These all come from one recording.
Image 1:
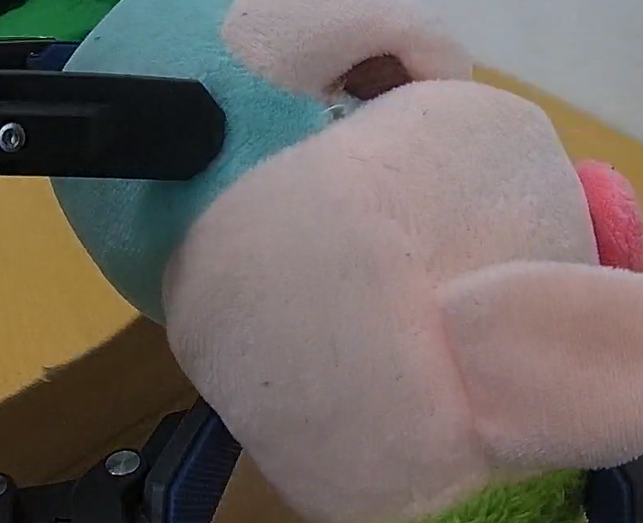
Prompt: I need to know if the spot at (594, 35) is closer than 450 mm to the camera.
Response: no

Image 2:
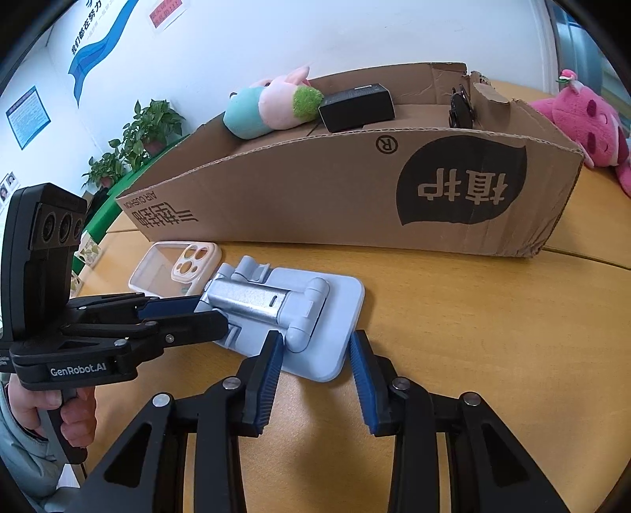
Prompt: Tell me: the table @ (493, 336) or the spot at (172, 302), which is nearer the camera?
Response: table @ (493, 336)

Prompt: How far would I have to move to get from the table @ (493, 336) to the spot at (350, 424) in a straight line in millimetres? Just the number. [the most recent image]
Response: 88

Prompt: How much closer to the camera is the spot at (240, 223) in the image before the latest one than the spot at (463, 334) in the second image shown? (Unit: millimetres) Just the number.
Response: 27

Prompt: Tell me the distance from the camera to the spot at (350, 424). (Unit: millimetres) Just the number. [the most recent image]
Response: 102

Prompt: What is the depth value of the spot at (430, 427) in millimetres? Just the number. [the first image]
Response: 71

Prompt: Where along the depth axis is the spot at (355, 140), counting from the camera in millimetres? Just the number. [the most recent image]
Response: 94

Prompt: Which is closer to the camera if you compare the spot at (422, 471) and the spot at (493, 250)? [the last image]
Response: spot at (422, 471)

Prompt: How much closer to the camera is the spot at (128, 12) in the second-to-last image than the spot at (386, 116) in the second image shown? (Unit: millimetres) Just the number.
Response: 160

